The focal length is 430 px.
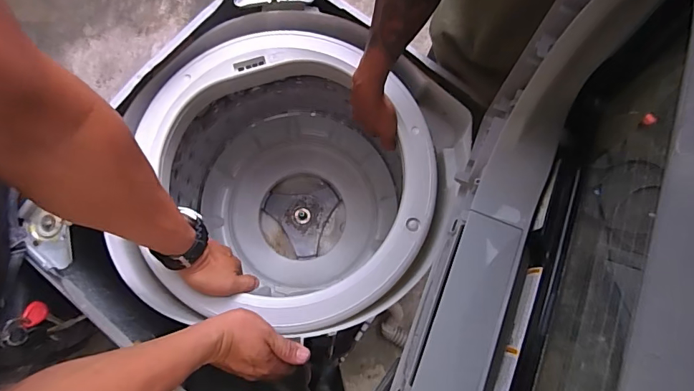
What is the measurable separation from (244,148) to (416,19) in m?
0.652

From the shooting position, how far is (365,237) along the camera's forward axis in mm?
1041

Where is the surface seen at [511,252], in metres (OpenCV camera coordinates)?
(0.155, 0.053, 0.417)

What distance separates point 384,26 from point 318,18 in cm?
19.6

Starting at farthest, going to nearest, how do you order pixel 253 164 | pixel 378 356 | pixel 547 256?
pixel 378 356
pixel 253 164
pixel 547 256

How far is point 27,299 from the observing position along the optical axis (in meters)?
0.528

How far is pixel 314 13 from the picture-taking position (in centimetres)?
64.7

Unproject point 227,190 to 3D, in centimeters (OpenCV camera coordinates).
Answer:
(-27.5, -1.2, 97.6)

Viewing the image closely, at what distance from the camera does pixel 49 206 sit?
358 mm

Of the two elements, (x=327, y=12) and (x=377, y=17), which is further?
(x=327, y=12)

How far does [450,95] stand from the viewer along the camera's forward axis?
0.627m

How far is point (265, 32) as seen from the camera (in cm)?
63.4

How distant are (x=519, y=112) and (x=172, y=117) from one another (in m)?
0.472

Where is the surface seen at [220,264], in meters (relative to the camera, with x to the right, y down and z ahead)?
(-0.162, 0.088, 0.549)

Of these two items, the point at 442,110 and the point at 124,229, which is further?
the point at 442,110

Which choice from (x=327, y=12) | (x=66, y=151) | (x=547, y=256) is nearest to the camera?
(x=66, y=151)

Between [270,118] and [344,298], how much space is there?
1.786ft

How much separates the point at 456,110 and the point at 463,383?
39.2 centimetres

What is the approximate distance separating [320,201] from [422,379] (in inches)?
27.76

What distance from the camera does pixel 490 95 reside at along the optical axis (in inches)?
22.50

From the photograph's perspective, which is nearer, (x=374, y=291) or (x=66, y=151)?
(x=66, y=151)

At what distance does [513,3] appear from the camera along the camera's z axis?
1.352 ft

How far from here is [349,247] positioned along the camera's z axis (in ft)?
3.399
